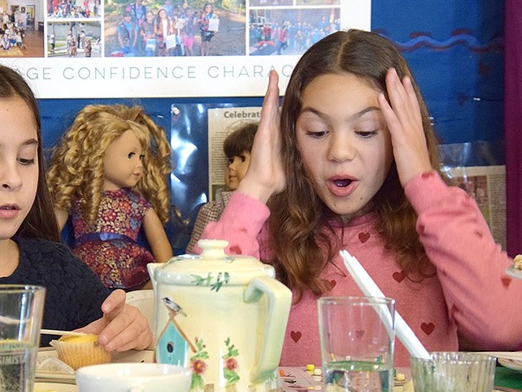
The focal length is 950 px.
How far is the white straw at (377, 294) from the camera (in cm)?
93.7
